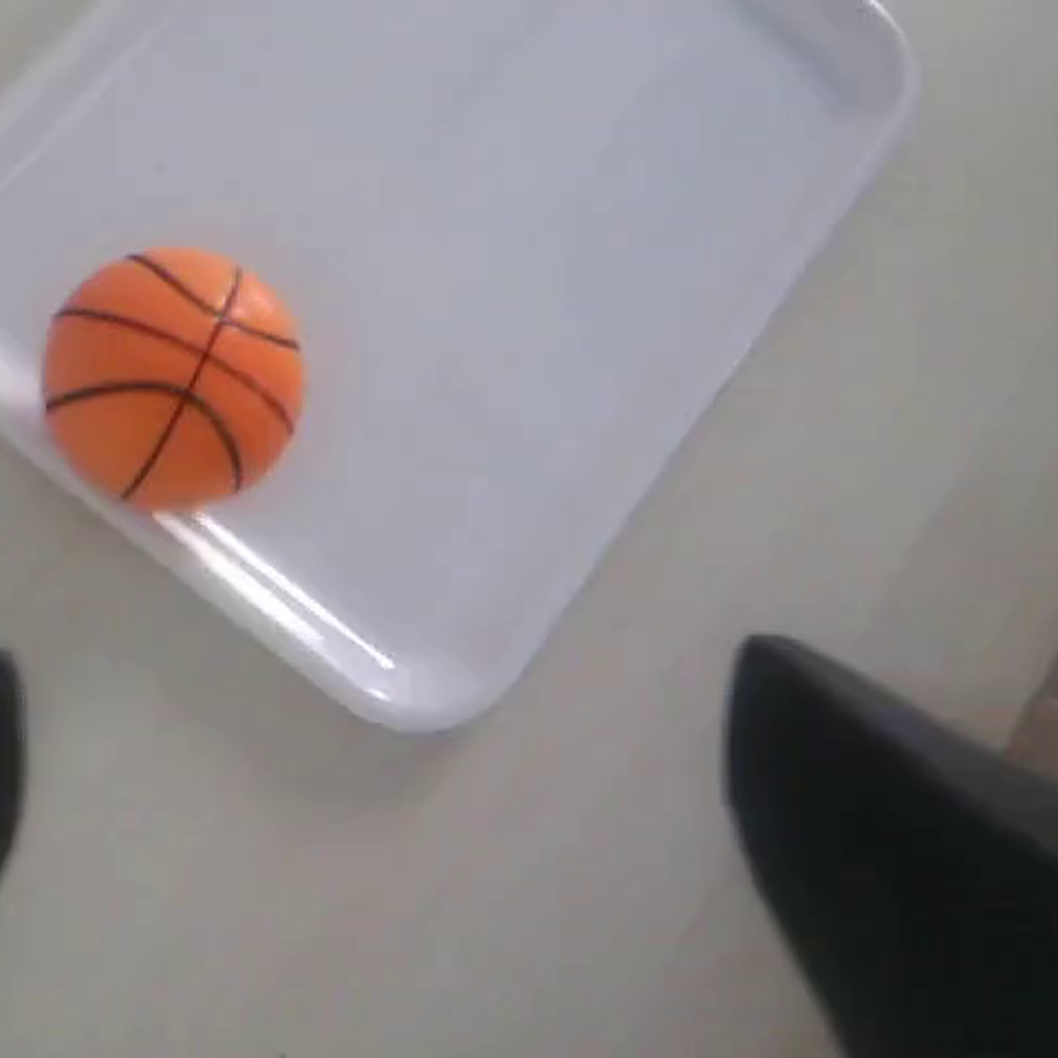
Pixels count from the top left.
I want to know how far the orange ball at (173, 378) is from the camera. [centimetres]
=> 23.4 cm.
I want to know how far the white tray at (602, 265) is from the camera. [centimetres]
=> 30.7 cm.
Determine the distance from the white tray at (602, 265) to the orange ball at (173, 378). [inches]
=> 5.3 in.
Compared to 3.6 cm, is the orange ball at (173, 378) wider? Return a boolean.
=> True
